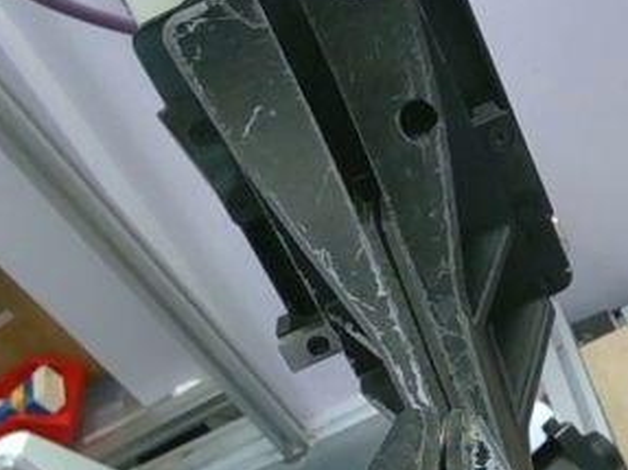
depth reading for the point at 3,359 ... 134.3cm
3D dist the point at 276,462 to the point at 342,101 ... 79.3cm
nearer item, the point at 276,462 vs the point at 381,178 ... the point at 381,178
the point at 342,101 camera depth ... 21.1cm
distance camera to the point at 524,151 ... 22.8cm
